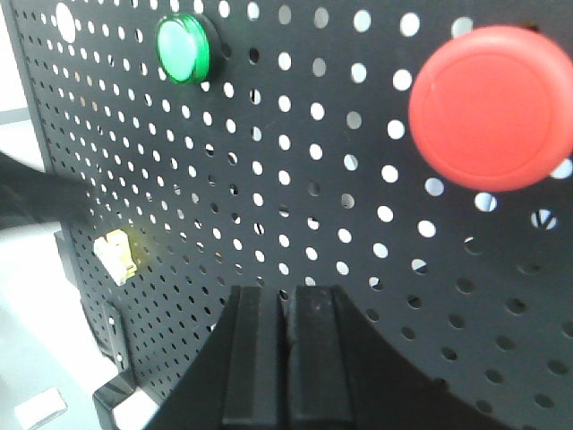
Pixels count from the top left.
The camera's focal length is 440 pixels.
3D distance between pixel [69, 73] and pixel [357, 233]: 23.4cm
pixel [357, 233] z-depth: 18.3cm
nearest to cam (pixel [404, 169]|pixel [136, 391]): Pixel [404, 169]
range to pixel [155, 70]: 23.7cm
